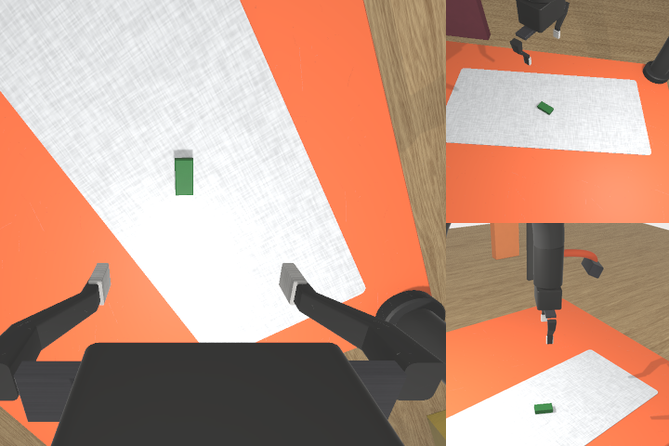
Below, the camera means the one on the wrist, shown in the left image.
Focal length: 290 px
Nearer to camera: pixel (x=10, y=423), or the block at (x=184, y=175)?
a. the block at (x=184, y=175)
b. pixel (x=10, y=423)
a
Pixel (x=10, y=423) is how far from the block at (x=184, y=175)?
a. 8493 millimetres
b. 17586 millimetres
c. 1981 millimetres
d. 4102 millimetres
c
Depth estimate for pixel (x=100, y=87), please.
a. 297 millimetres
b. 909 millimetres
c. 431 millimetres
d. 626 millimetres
a
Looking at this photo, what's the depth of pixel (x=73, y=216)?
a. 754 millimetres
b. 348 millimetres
b
